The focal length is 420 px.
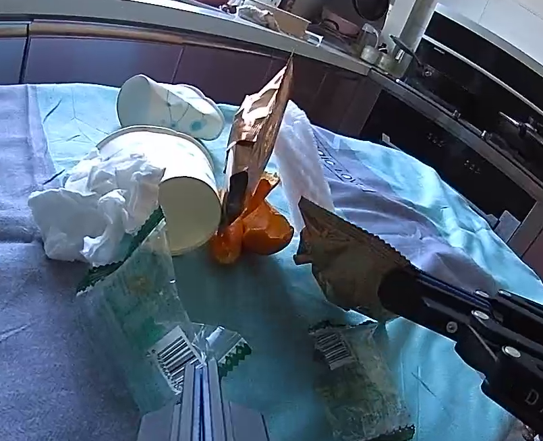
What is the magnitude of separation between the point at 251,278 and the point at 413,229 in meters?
0.27

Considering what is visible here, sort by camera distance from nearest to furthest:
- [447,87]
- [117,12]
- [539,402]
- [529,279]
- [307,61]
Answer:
1. [539,402]
2. [529,279]
3. [117,12]
4. [307,61]
5. [447,87]

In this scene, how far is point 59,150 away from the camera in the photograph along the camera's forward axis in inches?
11.14

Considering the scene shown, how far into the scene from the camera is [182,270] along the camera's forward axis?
0.765 feet

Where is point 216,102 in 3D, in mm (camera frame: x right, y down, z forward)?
(-126, -288, 973)

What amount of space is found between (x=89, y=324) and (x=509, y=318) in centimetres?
20.3

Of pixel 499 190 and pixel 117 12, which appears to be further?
pixel 499 190

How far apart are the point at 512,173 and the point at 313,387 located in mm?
1504

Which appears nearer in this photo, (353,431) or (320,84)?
(353,431)

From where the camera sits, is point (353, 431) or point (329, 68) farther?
point (329, 68)

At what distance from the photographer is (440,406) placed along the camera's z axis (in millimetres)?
234

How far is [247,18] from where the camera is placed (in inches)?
41.31

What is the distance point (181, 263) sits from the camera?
9.35 inches

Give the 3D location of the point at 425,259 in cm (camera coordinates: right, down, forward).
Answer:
(15.2, 3.4, 38.6)

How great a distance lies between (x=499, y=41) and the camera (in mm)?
1676

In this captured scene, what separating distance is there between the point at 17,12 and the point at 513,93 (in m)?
1.93

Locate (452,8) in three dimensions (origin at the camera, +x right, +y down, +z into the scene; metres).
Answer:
(0.971, -1.100, 1.802)

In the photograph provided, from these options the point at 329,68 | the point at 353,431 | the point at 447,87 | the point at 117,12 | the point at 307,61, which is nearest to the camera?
the point at 353,431

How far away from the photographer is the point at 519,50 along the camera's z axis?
63.98 inches

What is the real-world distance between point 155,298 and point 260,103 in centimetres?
10.2

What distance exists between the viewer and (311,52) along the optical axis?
3.926ft

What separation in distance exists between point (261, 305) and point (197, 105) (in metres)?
0.21

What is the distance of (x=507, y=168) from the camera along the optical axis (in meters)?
1.38
